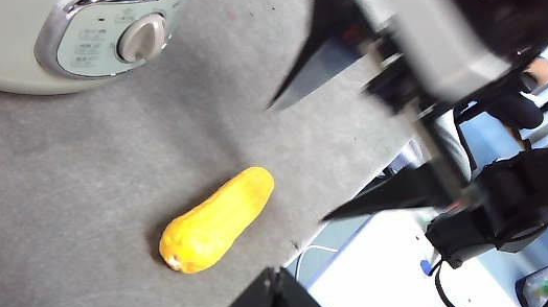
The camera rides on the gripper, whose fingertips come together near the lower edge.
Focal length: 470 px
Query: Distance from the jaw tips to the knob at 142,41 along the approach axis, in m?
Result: About 0.220 m
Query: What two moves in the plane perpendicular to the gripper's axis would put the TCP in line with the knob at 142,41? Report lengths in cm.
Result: 8.7 cm to the left, 5.2 cm up
